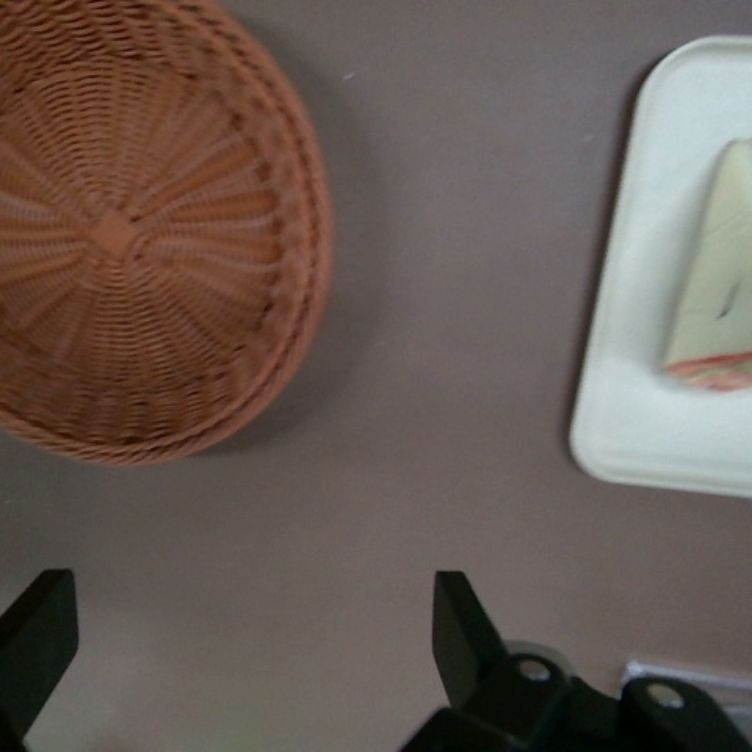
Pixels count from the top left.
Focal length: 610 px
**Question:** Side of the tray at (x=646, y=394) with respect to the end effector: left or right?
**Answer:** Right.

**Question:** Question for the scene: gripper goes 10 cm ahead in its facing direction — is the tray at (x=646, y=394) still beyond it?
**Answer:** Yes.

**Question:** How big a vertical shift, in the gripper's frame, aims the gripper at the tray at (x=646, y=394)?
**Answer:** 0.7 cm up.

